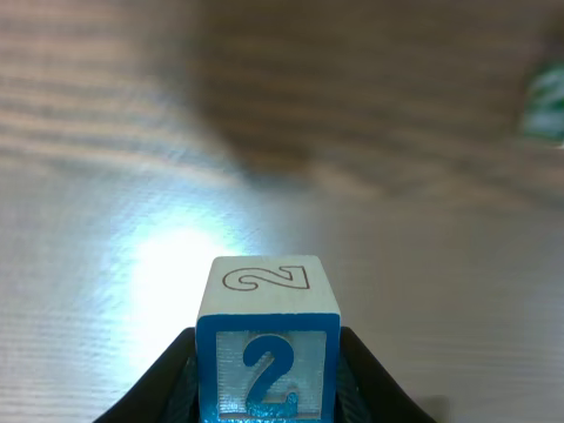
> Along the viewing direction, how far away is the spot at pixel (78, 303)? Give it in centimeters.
Roughly 17.2 cm.
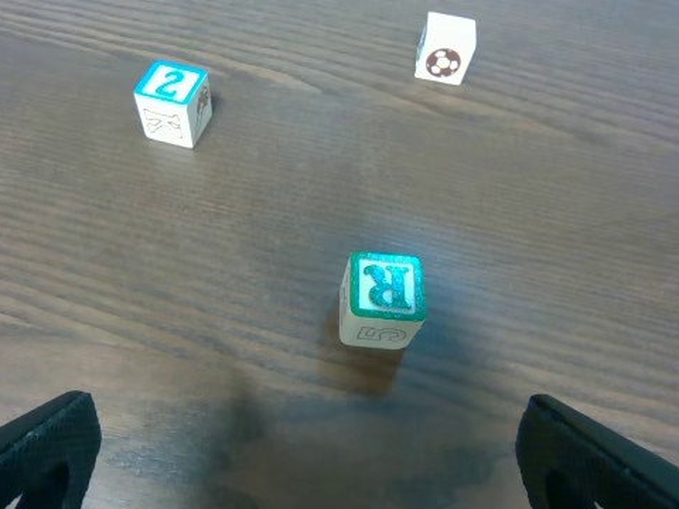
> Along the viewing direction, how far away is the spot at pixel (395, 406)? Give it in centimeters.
Roughly 19.3 cm.
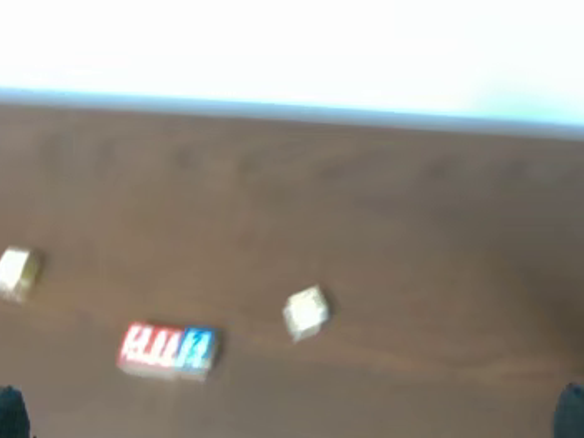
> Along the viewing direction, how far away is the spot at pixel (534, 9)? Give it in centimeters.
Roughly 60.5 cm.
